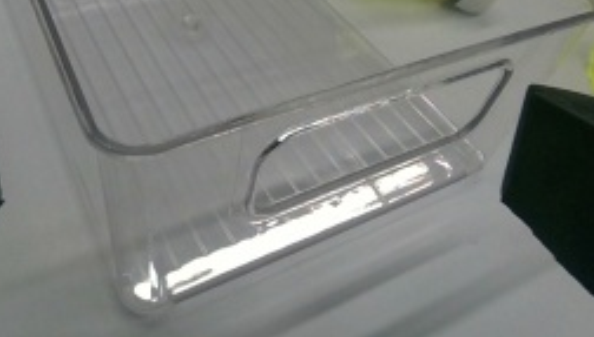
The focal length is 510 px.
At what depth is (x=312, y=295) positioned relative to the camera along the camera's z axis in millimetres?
166

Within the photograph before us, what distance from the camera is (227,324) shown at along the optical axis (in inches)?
6.07

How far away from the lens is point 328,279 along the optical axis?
0.171 m

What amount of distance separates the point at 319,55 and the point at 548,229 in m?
0.173

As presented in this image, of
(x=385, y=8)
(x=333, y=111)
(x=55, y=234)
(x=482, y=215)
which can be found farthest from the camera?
(x=385, y=8)

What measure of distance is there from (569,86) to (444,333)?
16.1cm

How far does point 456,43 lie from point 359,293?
0.157m

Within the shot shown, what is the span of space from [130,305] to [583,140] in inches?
4.88

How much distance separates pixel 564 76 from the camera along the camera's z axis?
0.892 feet

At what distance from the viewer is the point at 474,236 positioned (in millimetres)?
195

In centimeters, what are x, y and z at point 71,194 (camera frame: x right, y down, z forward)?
(-7.8, 0.9, 16.9)

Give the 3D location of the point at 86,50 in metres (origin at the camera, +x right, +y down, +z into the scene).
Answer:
(-0.095, -0.053, 0.215)

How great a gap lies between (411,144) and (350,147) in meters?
0.026

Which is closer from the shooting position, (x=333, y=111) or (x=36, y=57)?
(x=333, y=111)

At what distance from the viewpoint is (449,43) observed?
0.269 metres

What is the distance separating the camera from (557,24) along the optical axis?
150 millimetres

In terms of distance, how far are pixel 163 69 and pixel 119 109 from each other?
31mm

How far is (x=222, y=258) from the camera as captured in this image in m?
0.167

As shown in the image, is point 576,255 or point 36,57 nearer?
point 576,255

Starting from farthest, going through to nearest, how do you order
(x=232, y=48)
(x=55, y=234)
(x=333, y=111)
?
(x=232, y=48), (x=55, y=234), (x=333, y=111)

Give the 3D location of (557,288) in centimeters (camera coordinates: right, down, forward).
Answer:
(8.6, 4.0, 18.8)

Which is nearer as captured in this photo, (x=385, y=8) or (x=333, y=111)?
(x=333, y=111)

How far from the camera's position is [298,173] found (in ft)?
0.644
